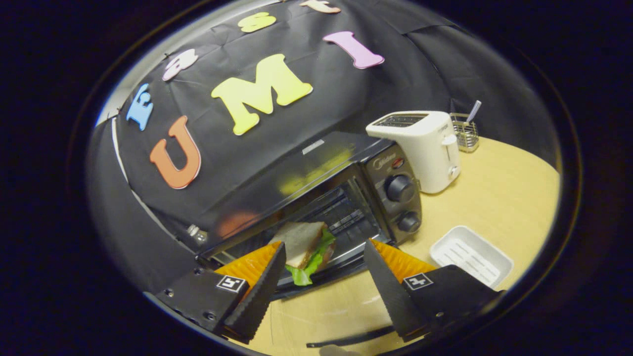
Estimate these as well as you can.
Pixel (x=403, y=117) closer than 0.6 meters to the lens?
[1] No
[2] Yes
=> 2
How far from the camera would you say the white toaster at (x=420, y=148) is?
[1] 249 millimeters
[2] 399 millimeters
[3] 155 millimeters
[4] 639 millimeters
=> 1
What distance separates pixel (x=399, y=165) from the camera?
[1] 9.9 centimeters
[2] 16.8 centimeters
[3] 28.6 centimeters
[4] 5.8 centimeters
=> 2
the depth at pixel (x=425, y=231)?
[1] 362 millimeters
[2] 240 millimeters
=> 2
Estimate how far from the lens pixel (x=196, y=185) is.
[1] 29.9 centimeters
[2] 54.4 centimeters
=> 2
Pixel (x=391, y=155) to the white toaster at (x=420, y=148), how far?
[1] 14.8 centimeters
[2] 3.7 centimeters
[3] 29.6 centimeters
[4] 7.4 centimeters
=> 1
